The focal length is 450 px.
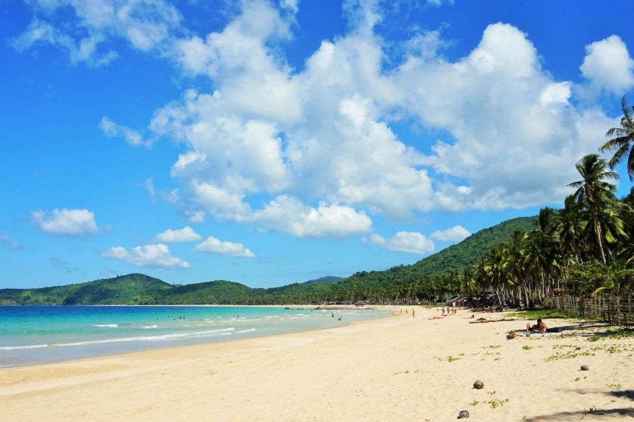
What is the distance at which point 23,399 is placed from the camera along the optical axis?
46.9 feet

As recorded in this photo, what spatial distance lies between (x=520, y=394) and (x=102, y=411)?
11005 millimetres

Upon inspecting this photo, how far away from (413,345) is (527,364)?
1120cm

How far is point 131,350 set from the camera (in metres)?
31.6

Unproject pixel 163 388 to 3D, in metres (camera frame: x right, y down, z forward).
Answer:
(-5.39, 6.24, 15.38)

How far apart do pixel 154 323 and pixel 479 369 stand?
236 feet

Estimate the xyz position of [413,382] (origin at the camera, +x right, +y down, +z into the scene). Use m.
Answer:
(2.77, 5.00, 13.16)

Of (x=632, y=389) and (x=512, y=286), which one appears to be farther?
(x=512, y=286)

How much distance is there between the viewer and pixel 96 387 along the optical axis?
1613 centimetres

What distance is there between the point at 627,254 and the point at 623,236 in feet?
7.94

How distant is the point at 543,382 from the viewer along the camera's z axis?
11.4 m

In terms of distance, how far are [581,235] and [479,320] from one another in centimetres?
1384

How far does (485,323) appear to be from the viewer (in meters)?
39.4

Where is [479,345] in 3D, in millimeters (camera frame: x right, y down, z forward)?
(7534, 6258, 21328)

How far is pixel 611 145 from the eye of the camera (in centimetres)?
3161

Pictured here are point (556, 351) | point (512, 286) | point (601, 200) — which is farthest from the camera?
point (512, 286)

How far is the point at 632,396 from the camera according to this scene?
916cm

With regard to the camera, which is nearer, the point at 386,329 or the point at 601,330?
the point at 601,330

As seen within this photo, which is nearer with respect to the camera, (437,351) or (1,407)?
(1,407)

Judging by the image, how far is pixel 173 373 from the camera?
19080 millimetres

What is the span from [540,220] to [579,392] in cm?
5064

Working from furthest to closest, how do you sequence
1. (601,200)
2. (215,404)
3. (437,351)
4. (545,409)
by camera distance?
(601,200) > (437,351) > (215,404) > (545,409)

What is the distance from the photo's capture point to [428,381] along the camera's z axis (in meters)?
13.1
